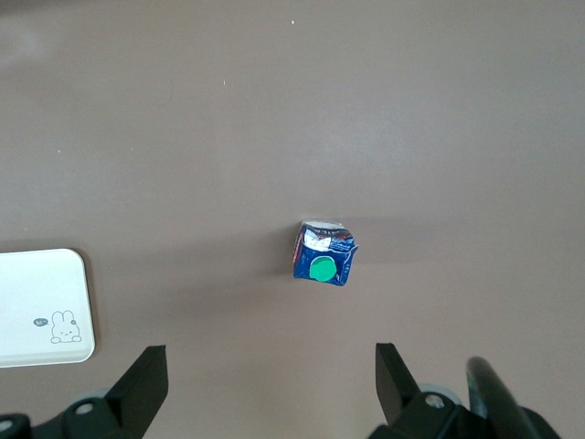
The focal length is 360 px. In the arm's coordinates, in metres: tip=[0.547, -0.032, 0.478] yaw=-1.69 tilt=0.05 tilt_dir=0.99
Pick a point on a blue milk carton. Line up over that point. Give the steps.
Blue milk carton: pixel (325, 247)
Going straight down, the gripper lands at: (298, 229)
Offset right in the image ≈ 0.039 m
Offset up in the image ≈ 0.000 m
Image right, in the arm's axes = (cos(yaw), sin(yaw)) = (cos(-1.69), sin(-1.69)) = (-0.119, -0.993)
Image up, in the arm's axes = (-sin(yaw), cos(yaw)) = (0.993, -0.119)
Move = offset right × image right + offset up × image up = 0.039 × (-0.119, -0.993) + 0.000 × (0.993, -0.119) = (-0.005, -0.039) m
Target = tip + move = (0.547, -0.032) + (-0.005, -0.039) = (0.542, -0.071) m
Length of the move = √((-0.005)² + (-0.039)²) = 0.039 m
Lined up before moving (within 0.02 m)? 0.039 ≥ 0.02, so no
